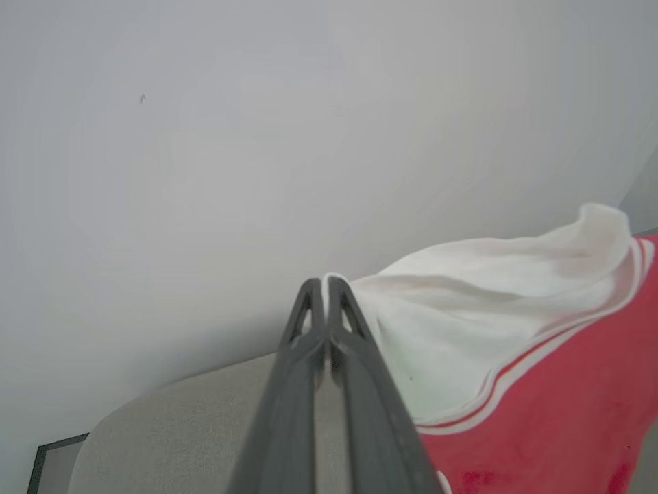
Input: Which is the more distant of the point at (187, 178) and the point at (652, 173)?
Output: the point at (652, 173)
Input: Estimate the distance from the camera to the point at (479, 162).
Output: 416 mm
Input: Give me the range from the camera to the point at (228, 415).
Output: 442 mm
